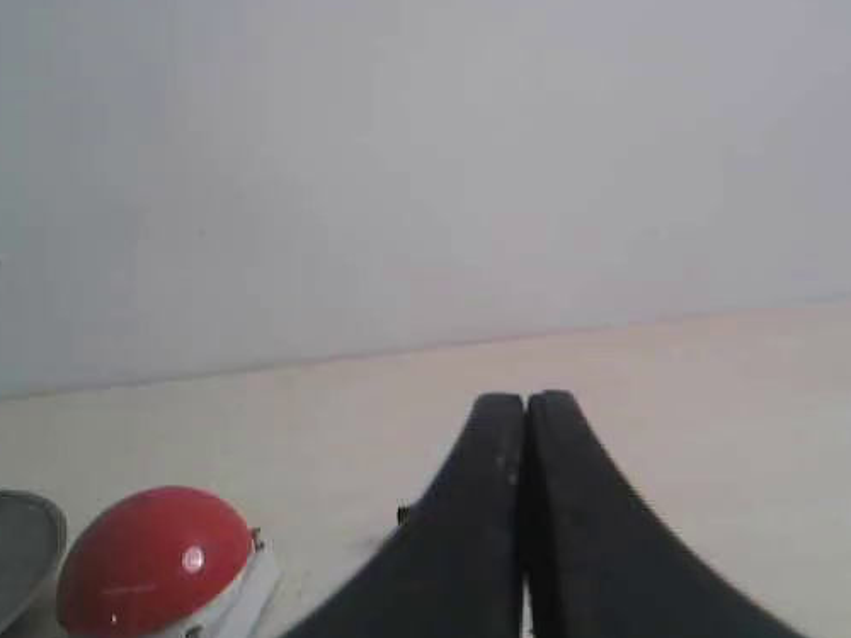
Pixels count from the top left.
Input: Give me the in-plane correction for aiming the gripper at the button.
Output: Left by 168 mm, then down by 215 mm.
Input: Approach-axis distance from fingertips to the button, please.
Output: Approx. 216 mm.
